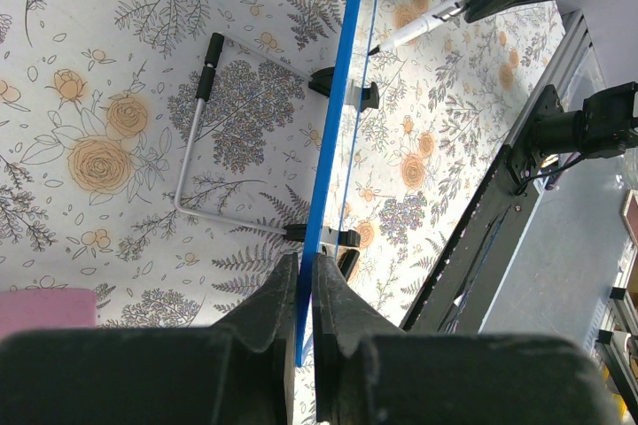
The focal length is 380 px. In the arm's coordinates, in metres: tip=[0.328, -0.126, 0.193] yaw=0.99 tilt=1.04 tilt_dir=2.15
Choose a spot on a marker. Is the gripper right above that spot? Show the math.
Marker: pixel (412, 31)
Where the gripper would land: (182, 246)
Gap right in the image ~ 0.082 m
Gap up in the image ~ 0.125 m
Image right, in the arm's axes = (cos(yaw), sin(yaw)) = (cos(0.99), sin(0.99)) = (0.549, 0.836)
Image up, in the arm's axes = (-sin(yaw), cos(yaw)) = (-0.836, 0.549)
Move = gap right * image right + gap up * image up = 0.082 * (0.549, 0.836) + 0.125 * (-0.836, 0.549) = (-0.059, 0.137) m
Goal = tip + move = (0.328, -0.126) + (-0.059, 0.137) = (0.269, 0.011) m
Length of the move = sqrt((-0.059)**2 + 0.137**2) = 0.149 m
Lined up (within 0.02 m)? 0.149 >= 0.02, so no
